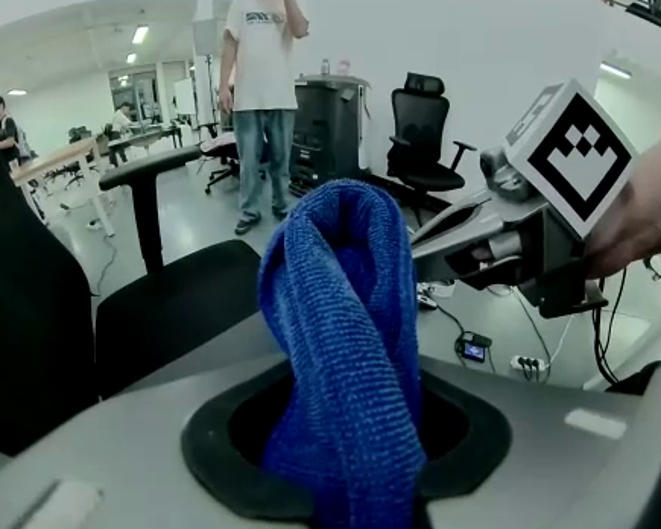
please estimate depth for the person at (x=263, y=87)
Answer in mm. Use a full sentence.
From the lens, the person at (x=263, y=87) is about 1114 millimeters away.
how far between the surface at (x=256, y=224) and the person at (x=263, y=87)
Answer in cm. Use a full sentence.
distance from the surface at (x=256, y=224) to the person at (x=263, y=87) is roughly 97.3 centimeters
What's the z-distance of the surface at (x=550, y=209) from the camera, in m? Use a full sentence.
The z-distance from the camera to the surface at (x=550, y=209) is 0.093 meters.
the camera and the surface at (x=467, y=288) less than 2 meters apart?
yes
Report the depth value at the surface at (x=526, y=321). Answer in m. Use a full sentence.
Along the camera's viewing axis, the surface at (x=526, y=321) is 1.074 meters out.
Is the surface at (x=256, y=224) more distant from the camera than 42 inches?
yes
